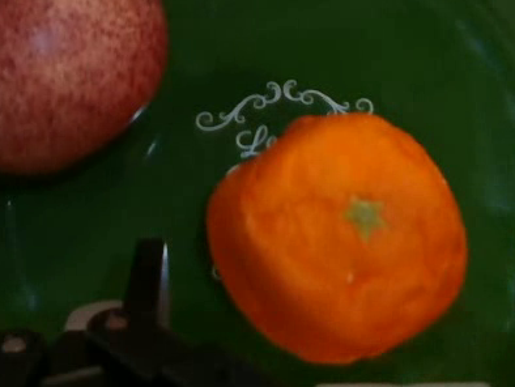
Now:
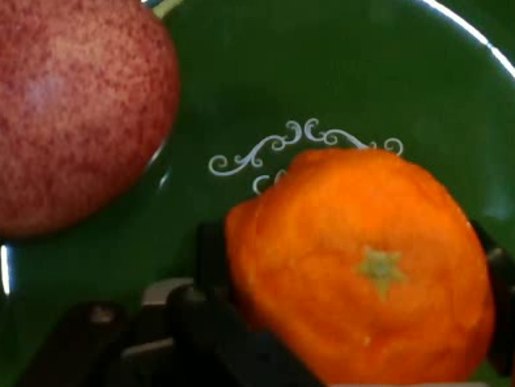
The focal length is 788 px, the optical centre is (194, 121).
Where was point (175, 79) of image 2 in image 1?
[164, 34]
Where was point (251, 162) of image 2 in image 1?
[235, 119]
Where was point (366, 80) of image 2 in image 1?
[341, 46]
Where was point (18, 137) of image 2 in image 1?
[23, 76]
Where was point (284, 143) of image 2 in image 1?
[265, 101]
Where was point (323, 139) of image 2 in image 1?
[300, 98]
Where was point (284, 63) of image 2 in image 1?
[266, 30]
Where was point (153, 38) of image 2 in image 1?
out of view
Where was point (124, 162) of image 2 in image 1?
[117, 104]
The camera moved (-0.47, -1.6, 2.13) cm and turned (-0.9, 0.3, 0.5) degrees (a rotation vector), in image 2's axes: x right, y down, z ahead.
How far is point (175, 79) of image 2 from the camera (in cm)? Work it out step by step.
Match in image 1: (164, 34)
Lens distortion: small
Corrected for the turn = (164, 34) rotated by (0.9, -0.3, -0.5) degrees = (159, 22)
Shift in y = 22 - 79 = -57 px
Pixels from centre = 22 - 121 = -99 px
Depth = (focal length · move down - pixels from centre · move ahead) / shift = (788 · (-1.6) - (-99) · 2.13) / (-57) = (-1260.8 - (-210.87)) / (-57) = -1049.93 / (-57) = 18.4 cm
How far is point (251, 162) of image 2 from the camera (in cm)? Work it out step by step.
Match in image 1: (235, 119)
Lens distortion: small
Corrected for the turn = (235, 119) rotated by (0.9, -0.3, -0.5) degrees = (231, 106)
Shift in y = 106 - 162 = -56 px
Pixels from centre = 106 - 121 = -15 px
Depth = (focal length · move down - pixels from centre · move ahead) / shift = (788 · (-1.6) - (-15) · 2.13) / (-56) = (-1260.8 - (-31.95)) / (-56) = -1228.85 / (-56) = 21.9 cm
